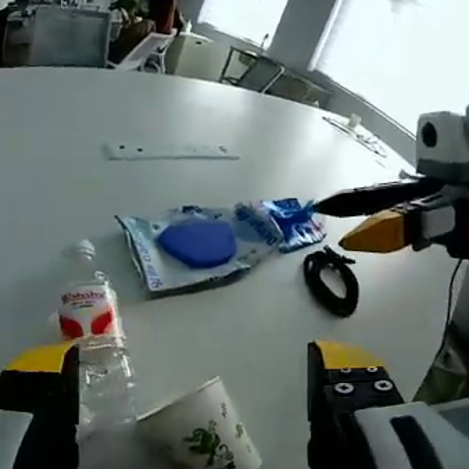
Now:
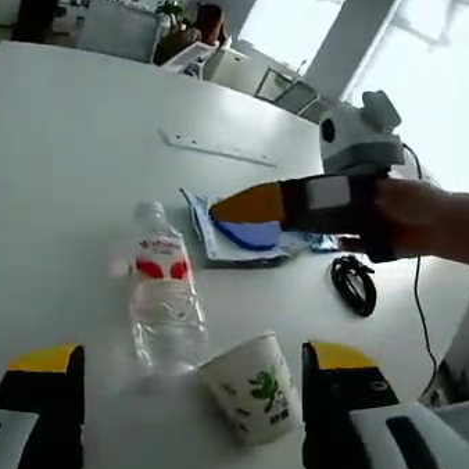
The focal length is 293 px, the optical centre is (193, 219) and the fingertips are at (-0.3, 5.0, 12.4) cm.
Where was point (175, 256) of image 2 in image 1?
[97, 308]
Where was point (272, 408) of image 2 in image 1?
[215, 462]
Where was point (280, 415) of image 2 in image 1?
[226, 468]
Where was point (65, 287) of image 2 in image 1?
[7, 344]
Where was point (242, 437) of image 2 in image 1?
out of view
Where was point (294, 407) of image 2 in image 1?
[242, 457]
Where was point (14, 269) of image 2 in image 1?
out of view
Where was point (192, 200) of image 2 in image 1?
[129, 225]
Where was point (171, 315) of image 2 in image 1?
[98, 373]
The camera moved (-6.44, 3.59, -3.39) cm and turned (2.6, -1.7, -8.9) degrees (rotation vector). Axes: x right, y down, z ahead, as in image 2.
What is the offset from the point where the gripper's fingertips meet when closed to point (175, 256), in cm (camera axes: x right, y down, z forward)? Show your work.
In image 1: (97, 308)
Lens distortion: too large to triangulate
Depth by eye ≈ 24.8 cm
Right of the camera = (x - centre x) · depth / focal length = (175 - 193) · 24.8 / 293 = -1.5 cm
Down from the camera = (y - centre y) · depth / focal length = (256 - 219) · 24.8 / 293 = 3.1 cm
From the fingertips = (right, down, depth) - fingertips = (-1.5, 3.1, 24.8) - (-0.3, 5.0, 12.4) = (-1.2, -1.9, 12.4) cm
If I closed now, would that point be between the fingertips? no
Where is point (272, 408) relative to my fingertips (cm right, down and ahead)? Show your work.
In image 1: (215, 462)
Lens distortion: too large to triangulate
Depth by eye ≈ 17.5 cm
Right of the camera ≈ 5.7 cm
Down from the camera ≈ 13.8 cm
From the fingertips = (right, down, depth) - fingertips = (5.7, 13.8, 17.5) - (-0.3, 5.0, 12.4) = (6.0, 8.8, 5.1) cm
If I closed now, would that point be between the fingertips? no
